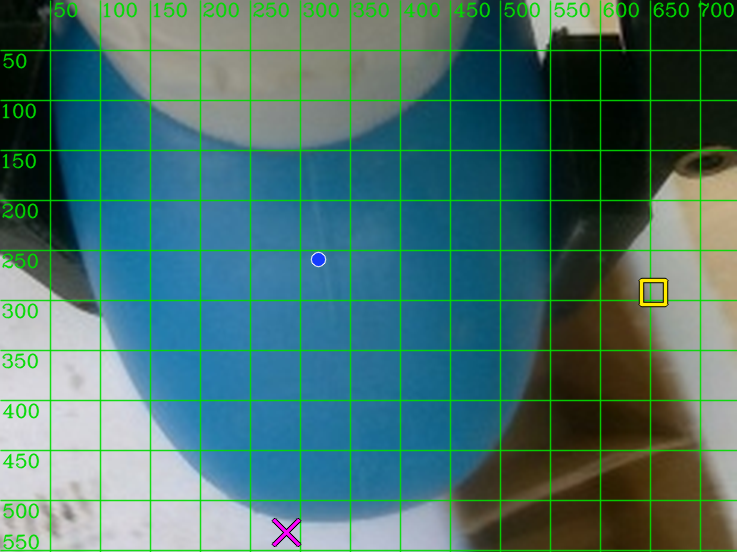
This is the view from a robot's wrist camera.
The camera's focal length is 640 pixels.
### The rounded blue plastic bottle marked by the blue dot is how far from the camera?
about 7.0 cm

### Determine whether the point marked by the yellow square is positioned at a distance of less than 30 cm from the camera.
no

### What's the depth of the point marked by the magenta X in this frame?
about 38.6 cm

